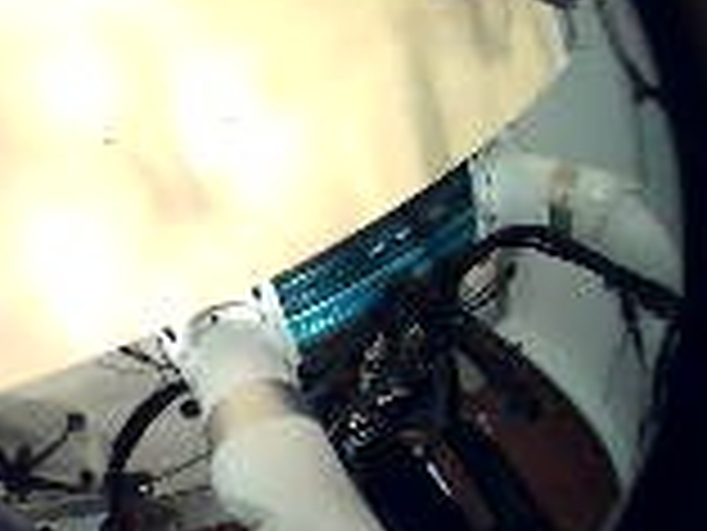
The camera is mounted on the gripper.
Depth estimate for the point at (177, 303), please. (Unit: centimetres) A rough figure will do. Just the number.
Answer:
30
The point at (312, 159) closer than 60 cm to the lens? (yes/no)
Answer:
Yes
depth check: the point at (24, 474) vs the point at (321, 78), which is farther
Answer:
point at (24, 474)
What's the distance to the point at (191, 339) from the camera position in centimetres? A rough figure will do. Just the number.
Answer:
35
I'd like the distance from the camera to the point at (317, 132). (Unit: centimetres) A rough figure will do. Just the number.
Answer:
32
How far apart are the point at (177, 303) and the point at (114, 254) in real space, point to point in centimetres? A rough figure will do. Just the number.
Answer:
8
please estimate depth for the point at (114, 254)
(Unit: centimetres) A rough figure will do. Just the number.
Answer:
25
